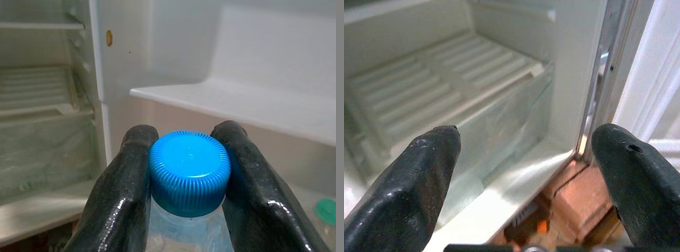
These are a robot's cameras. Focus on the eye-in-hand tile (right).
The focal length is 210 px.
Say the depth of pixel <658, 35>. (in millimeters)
266 mm
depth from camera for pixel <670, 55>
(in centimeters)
26 cm
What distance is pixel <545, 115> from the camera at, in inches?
21 in
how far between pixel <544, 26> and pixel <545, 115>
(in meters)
0.21 m
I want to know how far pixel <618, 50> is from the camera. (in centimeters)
32 cm
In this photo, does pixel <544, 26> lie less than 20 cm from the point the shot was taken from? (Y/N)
N
